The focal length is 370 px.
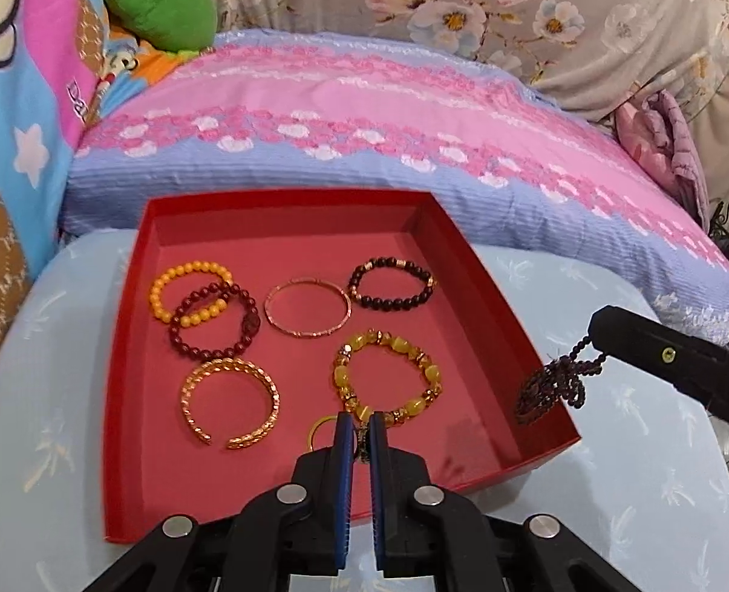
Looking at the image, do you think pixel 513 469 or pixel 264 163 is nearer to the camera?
pixel 513 469

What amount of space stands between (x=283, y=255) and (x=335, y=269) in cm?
4.4

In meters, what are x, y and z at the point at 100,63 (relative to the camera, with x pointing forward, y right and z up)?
(0.342, -0.360, 0.333)

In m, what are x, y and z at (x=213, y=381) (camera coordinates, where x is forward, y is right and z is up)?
(0.211, -0.092, -0.051)

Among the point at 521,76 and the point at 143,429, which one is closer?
the point at 143,429

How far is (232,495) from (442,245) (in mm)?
244

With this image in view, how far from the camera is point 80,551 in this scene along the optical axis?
118 millimetres

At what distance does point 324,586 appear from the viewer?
14.2cm

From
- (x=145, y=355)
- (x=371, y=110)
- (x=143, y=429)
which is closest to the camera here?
(x=143, y=429)

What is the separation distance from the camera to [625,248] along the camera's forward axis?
1.392ft

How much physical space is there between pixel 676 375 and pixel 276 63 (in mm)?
766

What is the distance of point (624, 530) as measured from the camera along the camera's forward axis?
17.7 cm

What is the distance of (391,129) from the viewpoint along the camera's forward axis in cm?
44.8

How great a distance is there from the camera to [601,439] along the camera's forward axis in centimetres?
22.8

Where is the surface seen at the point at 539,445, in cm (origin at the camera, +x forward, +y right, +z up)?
(19.9, 11.0, -9.1)

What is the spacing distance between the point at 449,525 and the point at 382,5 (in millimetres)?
1125

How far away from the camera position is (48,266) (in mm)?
248

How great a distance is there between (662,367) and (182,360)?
0.25 metres

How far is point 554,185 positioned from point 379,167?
0.27m

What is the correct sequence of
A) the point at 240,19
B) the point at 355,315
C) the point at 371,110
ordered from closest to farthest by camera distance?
the point at 355,315 < the point at 371,110 < the point at 240,19

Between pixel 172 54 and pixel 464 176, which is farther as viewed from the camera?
pixel 172 54

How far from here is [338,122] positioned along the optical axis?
434 millimetres

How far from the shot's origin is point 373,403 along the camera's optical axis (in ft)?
0.73
